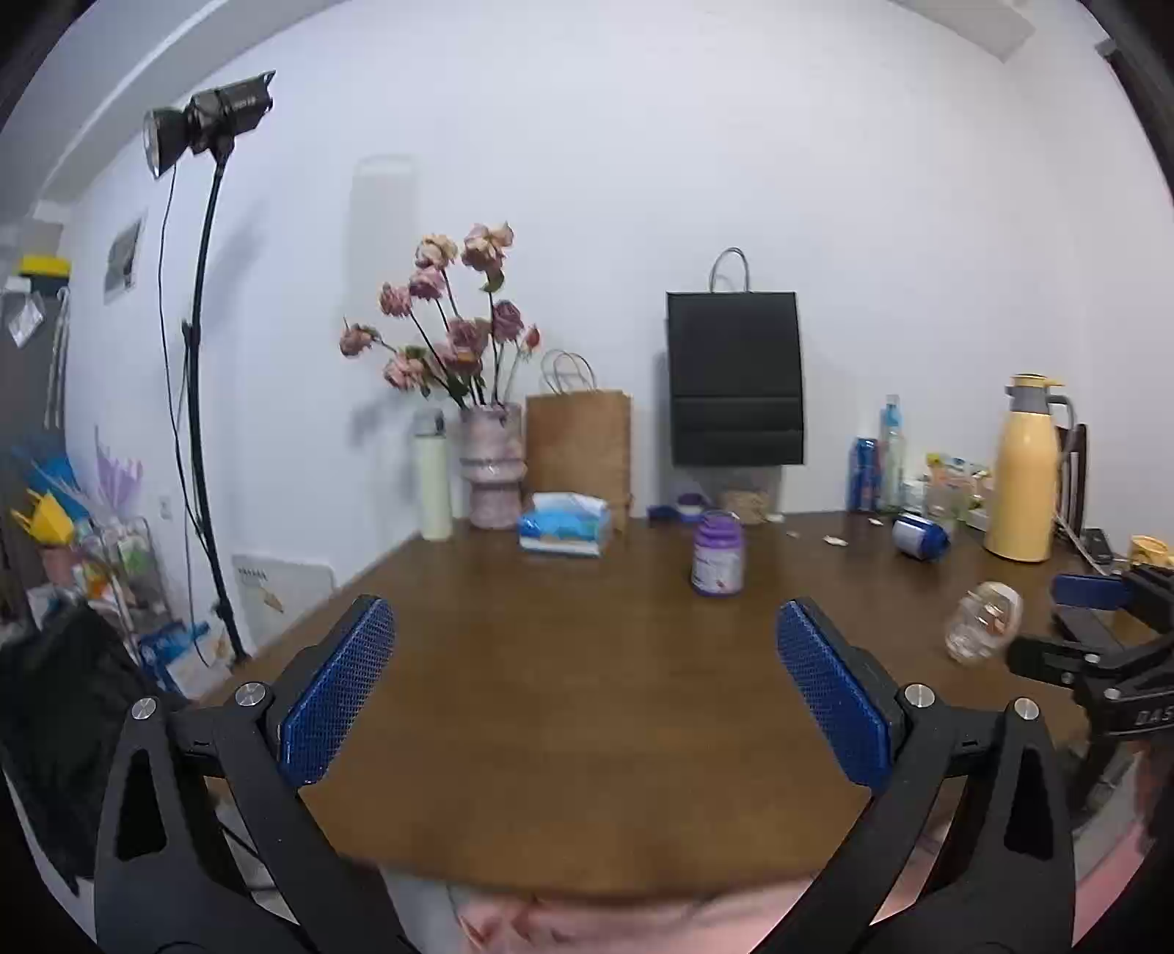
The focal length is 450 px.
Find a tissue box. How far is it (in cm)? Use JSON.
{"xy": [572, 525], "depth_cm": 71.1}
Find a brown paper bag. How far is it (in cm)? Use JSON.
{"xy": [577, 432], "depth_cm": 86.7}
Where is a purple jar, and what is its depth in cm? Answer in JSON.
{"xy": [719, 548], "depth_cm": 52.8}
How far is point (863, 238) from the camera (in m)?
0.82
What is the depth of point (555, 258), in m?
0.88
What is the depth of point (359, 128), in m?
0.85
